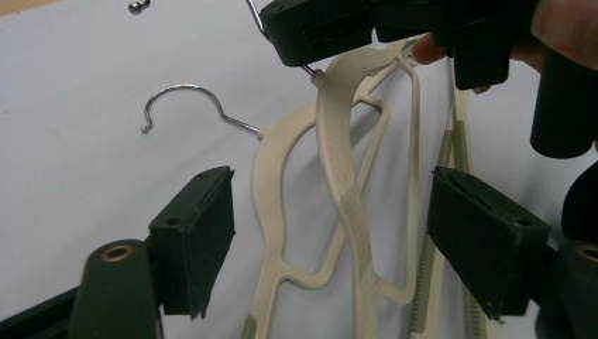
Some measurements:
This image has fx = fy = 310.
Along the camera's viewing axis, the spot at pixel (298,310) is 14.4 cm out.
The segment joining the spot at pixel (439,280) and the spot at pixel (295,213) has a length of 8.4 cm.
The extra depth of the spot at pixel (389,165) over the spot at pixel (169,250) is 13.7 cm.
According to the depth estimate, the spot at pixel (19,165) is 16.2 cm from the camera.
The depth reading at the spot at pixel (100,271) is 5.9 cm.
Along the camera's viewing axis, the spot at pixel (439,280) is 16.0 cm out.
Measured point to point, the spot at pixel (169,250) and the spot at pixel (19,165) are 15.5 cm apart.
